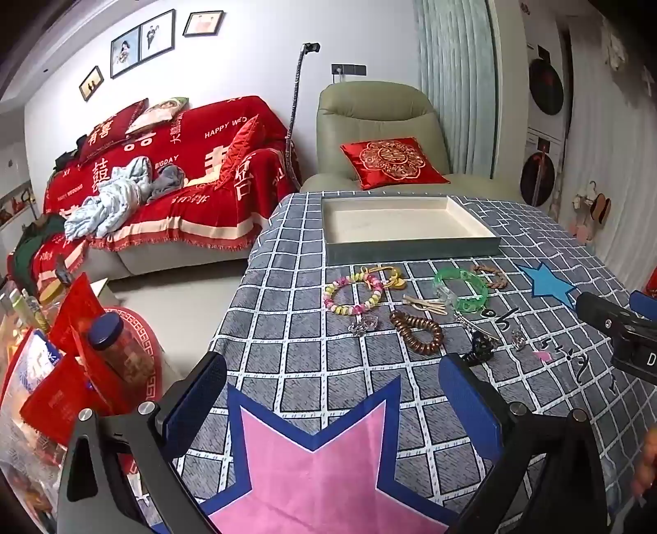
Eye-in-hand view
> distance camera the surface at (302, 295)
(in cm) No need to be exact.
31
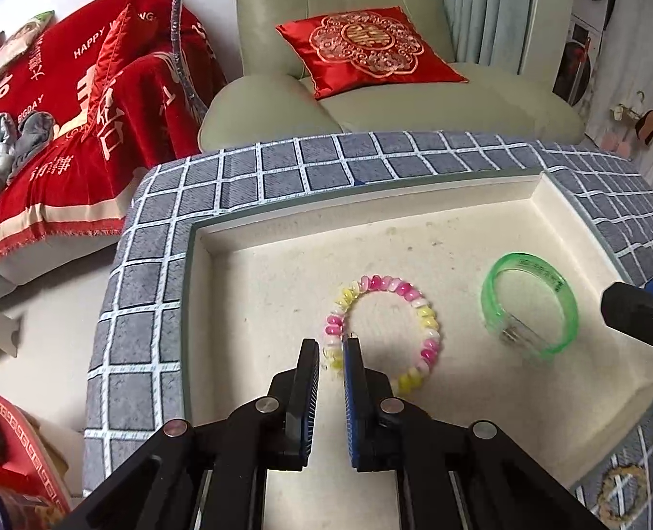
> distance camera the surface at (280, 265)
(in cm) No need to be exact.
19
